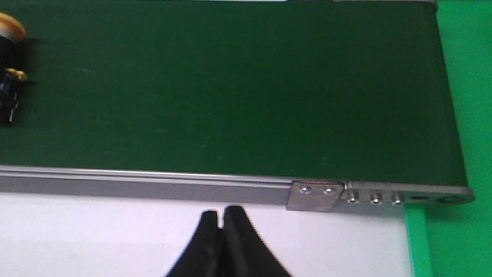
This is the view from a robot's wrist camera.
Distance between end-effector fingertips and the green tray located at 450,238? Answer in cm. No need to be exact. 27 cm
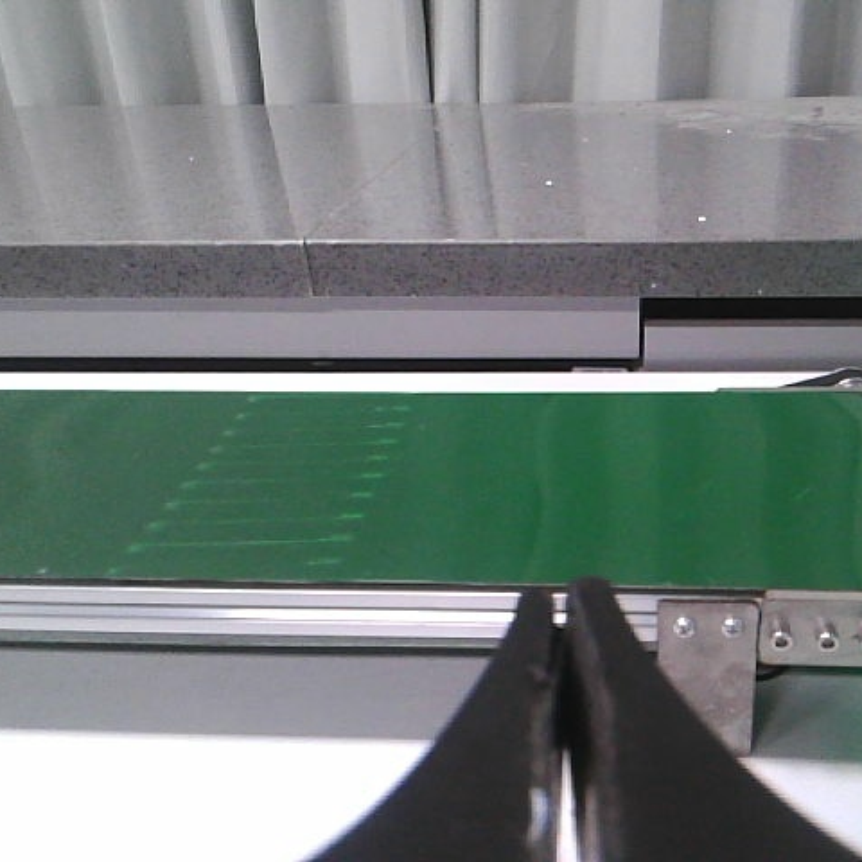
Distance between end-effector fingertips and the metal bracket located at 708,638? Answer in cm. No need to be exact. 19 cm
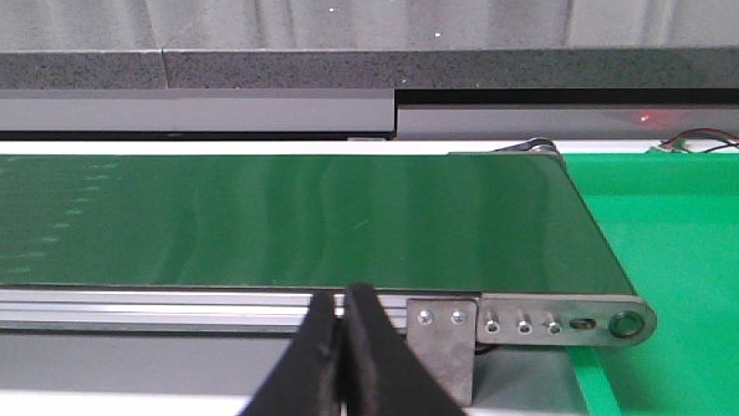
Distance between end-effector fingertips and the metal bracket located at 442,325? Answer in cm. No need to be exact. 19 cm
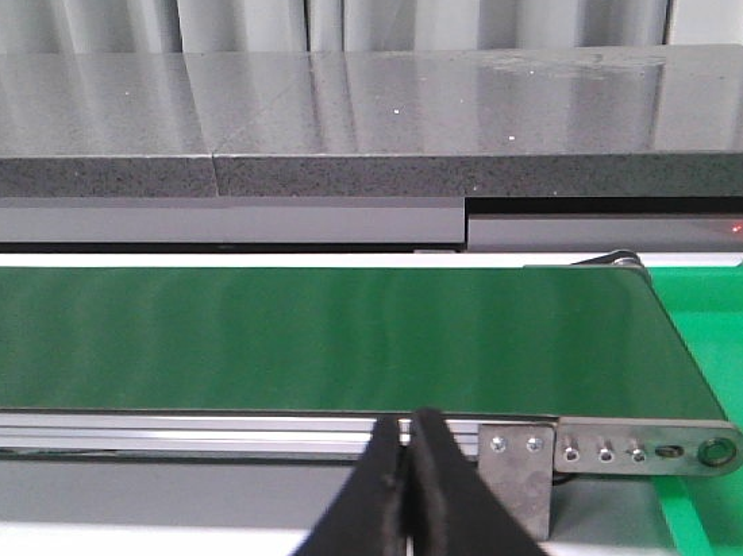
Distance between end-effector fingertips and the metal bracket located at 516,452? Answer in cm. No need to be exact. 19 cm
